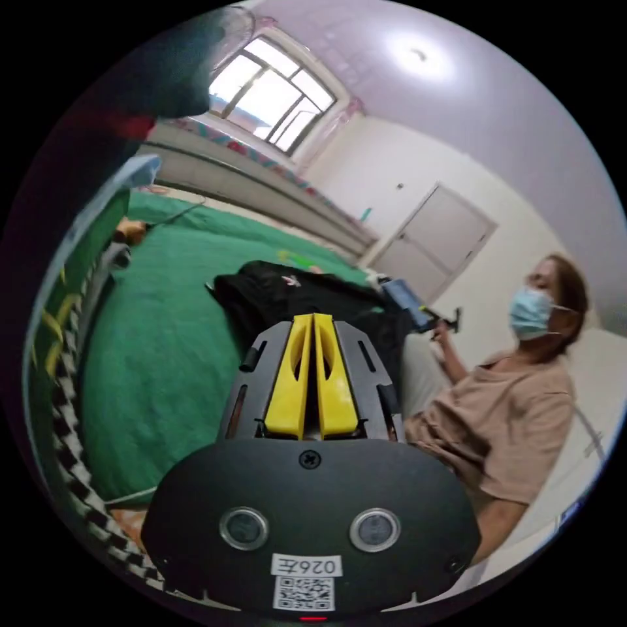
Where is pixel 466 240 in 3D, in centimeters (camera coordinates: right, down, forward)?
(211.5, -110.0, 193.3)

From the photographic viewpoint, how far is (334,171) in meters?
2.820

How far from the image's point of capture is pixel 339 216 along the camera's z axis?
1.882 meters

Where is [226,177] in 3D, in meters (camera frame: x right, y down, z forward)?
(-0.605, -0.945, 0.932)

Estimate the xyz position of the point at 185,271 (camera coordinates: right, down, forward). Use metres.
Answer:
(-0.257, -0.093, 0.300)

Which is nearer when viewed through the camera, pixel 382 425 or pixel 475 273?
pixel 382 425

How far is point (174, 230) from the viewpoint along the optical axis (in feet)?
1.207

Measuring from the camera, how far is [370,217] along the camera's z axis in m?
2.649

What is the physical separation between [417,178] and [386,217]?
2.884 ft

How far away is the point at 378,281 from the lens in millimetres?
1157

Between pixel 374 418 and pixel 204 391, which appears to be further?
pixel 204 391

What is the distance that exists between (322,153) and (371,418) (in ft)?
14.246

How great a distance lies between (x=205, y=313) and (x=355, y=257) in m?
2.810

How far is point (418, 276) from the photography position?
2.438 meters

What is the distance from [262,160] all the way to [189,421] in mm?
1493

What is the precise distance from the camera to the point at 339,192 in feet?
9.347

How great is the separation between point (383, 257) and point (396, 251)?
218 mm

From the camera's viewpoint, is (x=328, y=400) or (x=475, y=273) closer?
(x=328, y=400)

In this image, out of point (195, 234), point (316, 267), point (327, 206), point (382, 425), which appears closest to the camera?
point (382, 425)

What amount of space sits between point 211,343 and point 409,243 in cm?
291.8

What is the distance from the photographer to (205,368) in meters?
0.214

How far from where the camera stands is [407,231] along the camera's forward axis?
240.4cm

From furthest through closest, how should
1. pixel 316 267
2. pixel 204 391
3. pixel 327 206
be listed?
1. pixel 327 206
2. pixel 316 267
3. pixel 204 391
